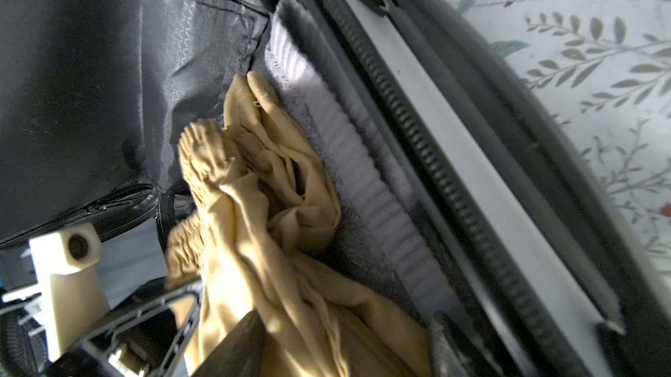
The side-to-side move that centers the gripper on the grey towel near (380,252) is 1.6 centimeters right.
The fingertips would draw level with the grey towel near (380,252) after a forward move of 2.6 centimeters.
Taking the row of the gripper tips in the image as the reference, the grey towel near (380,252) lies above it.
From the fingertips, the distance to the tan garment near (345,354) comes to 1.2 centimeters.
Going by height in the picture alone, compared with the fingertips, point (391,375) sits lower.
